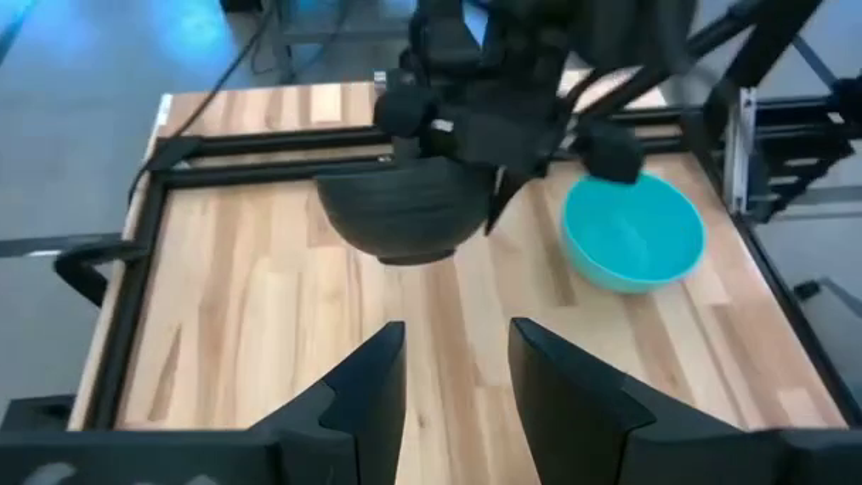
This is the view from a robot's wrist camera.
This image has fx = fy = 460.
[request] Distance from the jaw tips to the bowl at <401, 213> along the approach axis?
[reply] roughly 18.6 centimetres
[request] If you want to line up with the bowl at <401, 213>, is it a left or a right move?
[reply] left
